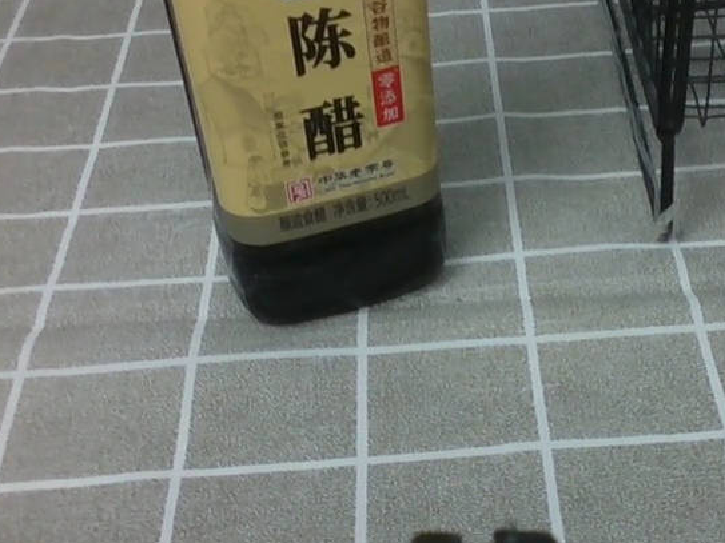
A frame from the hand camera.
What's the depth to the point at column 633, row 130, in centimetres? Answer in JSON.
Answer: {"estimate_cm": 41.1}
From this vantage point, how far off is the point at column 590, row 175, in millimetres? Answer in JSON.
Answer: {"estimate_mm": 397}
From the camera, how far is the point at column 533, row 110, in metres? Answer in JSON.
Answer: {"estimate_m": 0.431}
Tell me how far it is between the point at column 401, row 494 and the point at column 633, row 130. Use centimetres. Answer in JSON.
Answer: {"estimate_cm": 17.4}
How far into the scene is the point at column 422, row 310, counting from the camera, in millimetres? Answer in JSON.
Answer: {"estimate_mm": 353}
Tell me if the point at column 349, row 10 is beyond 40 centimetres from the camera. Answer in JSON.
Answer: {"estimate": false}
